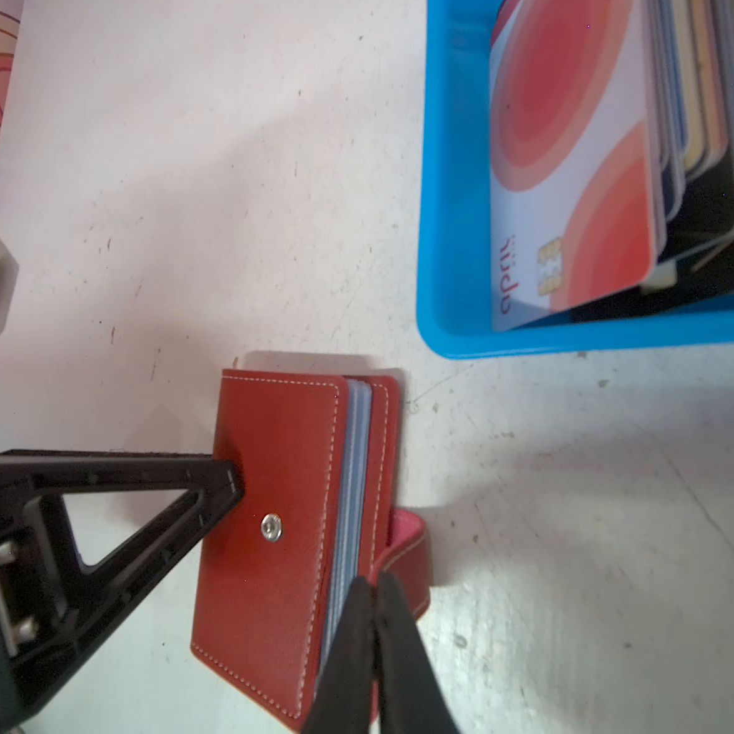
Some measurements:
Q1. Before approaching the blue plastic tray at (457, 179), how far must I move horizontally and vertically to be lined up? Roughly is fine.
A1. right by 3 cm and up by 8 cm

Q2. From the wrist camera view, how far is the plastic credit cards at (704, 132) from the fingertips? Roughly is fine.
A2. 11 cm

Q3. Along the tool's pointing axis, how far past the tip is the small red leather card holder at (276, 504)? Roughly is fine.
A3. 5 cm

